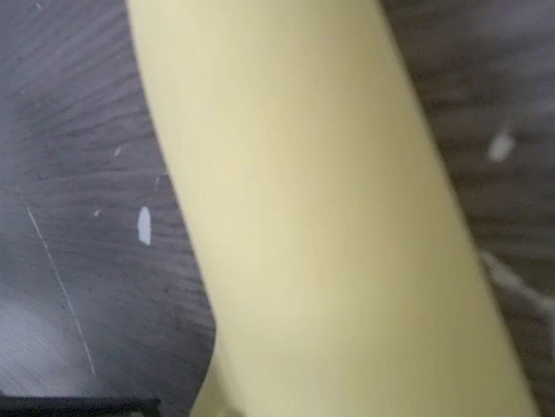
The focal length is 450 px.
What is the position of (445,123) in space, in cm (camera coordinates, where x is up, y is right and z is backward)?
(0.9, 1.9, -5.3)

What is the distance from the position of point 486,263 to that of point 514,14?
0.025 metres

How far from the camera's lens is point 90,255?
130 millimetres

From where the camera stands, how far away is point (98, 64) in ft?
0.343

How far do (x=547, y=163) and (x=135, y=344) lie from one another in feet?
0.348

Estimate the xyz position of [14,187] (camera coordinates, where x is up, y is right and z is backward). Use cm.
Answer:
(0.8, -10.4, -16.8)

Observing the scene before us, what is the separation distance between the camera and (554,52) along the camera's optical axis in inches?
1.79

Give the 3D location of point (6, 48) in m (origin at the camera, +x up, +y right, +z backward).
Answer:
(0.050, -0.093, -0.146)

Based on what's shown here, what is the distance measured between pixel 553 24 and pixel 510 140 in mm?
11

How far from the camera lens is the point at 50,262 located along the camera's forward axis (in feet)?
0.508

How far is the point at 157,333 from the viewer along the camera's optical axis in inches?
4.32

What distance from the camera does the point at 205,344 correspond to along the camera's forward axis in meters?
0.096

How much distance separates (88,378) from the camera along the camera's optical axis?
152 millimetres

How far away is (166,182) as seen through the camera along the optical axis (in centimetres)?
9.4

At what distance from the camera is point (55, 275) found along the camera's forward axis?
15.5cm
